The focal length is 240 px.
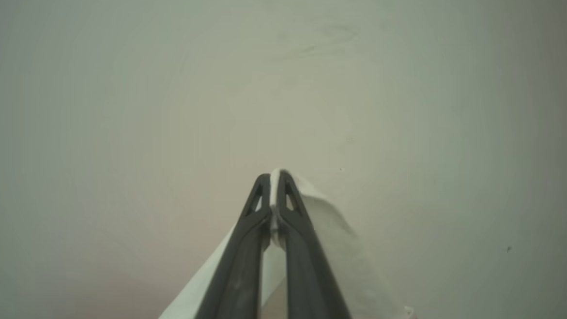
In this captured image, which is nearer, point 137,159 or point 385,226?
point 137,159

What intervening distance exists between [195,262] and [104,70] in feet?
0.84

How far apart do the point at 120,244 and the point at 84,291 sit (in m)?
0.06

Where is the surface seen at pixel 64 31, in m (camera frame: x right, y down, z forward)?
(-0.270, -0.158, 0.274)

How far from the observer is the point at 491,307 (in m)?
0.34

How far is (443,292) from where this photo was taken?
1.049 ft

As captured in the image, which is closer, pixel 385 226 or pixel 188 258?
pixel 188 258

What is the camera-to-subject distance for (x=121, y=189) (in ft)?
0.82

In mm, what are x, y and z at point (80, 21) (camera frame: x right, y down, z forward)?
(-251, -170, 275)

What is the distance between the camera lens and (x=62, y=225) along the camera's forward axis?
23.0cm

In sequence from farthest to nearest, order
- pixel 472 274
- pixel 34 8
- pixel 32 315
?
1. pixel 472 274
2. pixel 34 8
3. pixel 32 315

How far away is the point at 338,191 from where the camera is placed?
0.28 metres

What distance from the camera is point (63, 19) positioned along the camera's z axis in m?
0.27

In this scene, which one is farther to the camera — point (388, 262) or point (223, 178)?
point (388, 262)

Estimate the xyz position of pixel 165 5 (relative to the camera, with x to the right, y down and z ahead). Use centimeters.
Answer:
(-14.7, -19.3, 28.5)

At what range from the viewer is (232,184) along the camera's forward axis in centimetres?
25.8

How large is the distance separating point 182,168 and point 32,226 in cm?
15.8

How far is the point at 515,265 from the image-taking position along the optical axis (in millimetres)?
347

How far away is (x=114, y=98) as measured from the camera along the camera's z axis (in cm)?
28.7

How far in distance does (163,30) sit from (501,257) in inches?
22.44

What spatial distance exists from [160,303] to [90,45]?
1.033 ft

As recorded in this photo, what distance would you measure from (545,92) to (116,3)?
57.9cm

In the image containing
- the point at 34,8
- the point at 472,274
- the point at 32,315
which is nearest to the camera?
the point at 32,315
